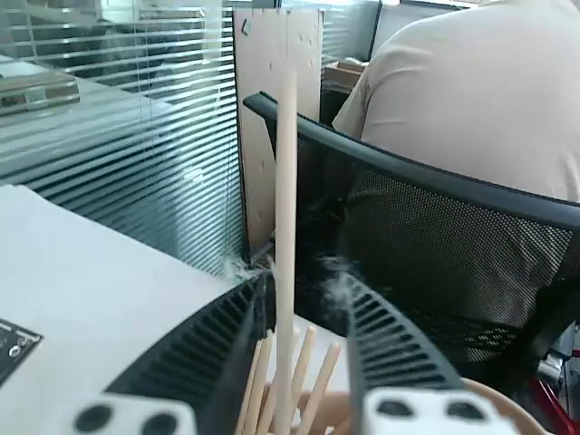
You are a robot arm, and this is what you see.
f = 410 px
Query: Along the viewing direction, how far away is the spot at pixel 64,344?
Result: 15.4 in
Query: distance from camera to the spot at pixel 527,334?
Result: 23.0 in
Query: Looking at this photo, is the spot at pixel 428,116 or the spot at pixel 300,247 farther from where the picture was taken?
Result: The spot at pixel 300,247
Query: Of the two, the spot at pixel 162,203 and the spot at pixel 455,412, which is closest to the camera?
Result: The spot at pixel 455,412
Query: Quick check: how far is the spot at pixel 162,203 from the spot at pixel 527,334?
Result: 31.7 in
Query: How far does the spot at pixel 447,282 lie from the point of view of this shot?
Result: 23.0 in
